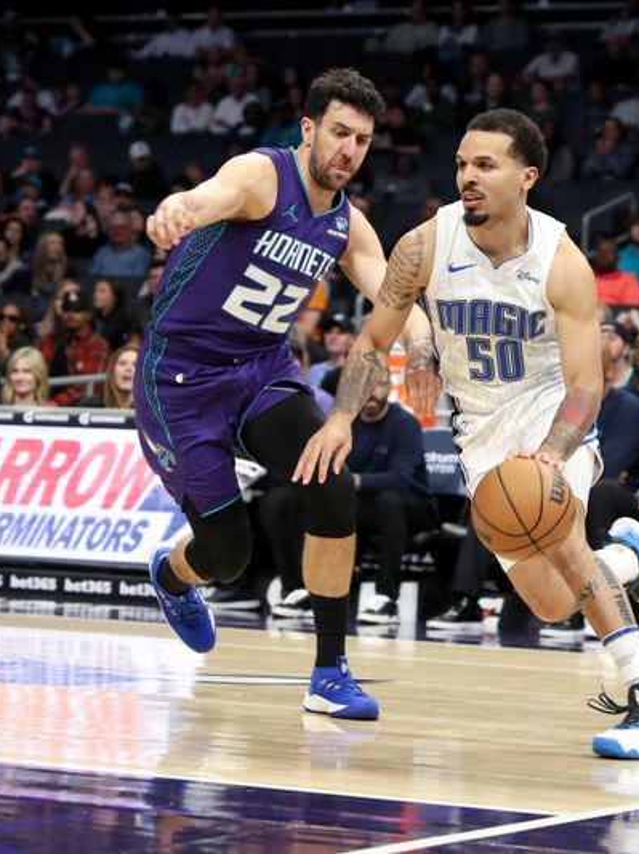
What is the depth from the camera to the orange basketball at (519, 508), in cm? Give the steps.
Opposite edges: (471, 507), (579, 507)
Physical size parallel to the image plane ≈ 29.2 cm
Size in pixels = 579 - 471 = 108 px
Focal length ≈ 1960 px
Distance = focal length * physical size / size in pixels = 1960 * 29.2 / 108 = 529.9 cm
